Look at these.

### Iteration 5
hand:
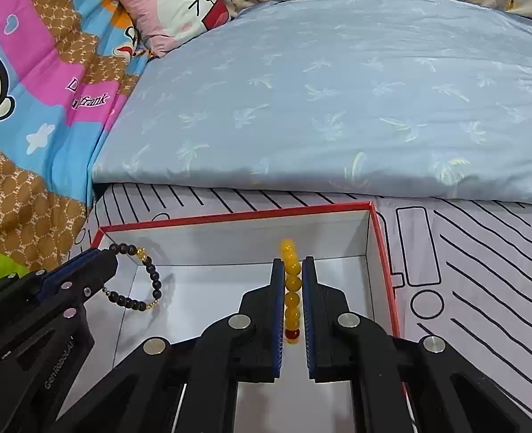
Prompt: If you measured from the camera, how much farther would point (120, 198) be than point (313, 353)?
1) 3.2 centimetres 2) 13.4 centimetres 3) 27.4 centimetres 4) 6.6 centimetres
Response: 3) 27.4 centimetres

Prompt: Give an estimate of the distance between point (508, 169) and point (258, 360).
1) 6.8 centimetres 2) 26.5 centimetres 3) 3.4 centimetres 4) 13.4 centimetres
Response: 2) 26.5 centimetres

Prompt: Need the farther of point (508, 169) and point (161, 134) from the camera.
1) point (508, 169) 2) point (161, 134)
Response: 2) point (161, 134)


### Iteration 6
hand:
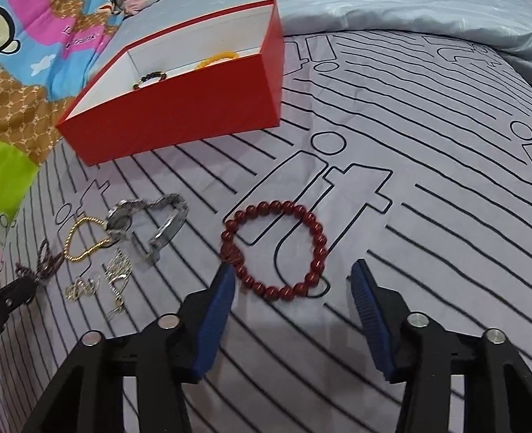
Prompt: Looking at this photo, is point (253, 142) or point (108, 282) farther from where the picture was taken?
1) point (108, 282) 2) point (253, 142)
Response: 2) point (253, 142)

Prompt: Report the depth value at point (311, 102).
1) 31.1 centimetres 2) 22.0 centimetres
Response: 2) 22.0 centimetres

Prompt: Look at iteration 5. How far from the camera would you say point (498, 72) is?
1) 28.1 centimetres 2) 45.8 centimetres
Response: 1) 28.1 centimetres

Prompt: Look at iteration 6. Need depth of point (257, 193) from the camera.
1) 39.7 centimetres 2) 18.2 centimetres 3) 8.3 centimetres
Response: 2) 18.2 centimetres


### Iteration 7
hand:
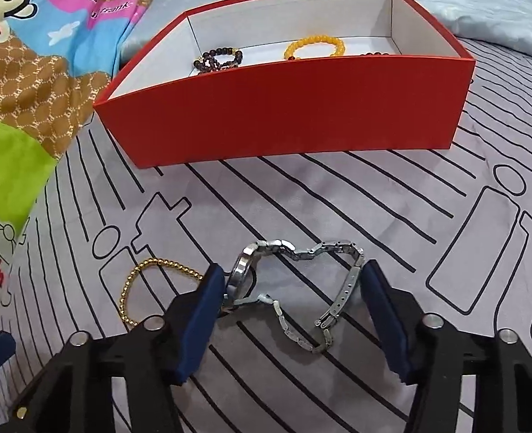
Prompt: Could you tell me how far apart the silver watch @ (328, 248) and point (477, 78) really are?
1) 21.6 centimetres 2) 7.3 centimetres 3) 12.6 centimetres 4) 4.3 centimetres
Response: 1) 21.6 centimetres

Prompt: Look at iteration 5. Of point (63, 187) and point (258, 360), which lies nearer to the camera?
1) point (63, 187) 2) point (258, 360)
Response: 2) point (258, 360)

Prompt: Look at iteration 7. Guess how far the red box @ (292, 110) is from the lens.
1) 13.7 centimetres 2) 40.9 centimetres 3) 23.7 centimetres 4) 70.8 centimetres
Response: 1) 13.7 centimetres

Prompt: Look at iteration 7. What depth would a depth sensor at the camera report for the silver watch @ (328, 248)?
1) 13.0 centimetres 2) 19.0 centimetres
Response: 1) 13.0 centimetres

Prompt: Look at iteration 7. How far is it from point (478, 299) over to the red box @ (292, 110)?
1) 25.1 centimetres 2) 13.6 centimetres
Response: 2) 13.6 centimetres

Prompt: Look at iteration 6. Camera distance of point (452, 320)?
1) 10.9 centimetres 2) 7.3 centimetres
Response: 1) 10.9 centimetres

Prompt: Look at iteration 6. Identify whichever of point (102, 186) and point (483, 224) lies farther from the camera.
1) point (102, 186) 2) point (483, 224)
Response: 1) point (102, 186)

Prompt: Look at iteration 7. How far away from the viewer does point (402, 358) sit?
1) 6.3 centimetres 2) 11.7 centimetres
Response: 1) 6.3 centimetres

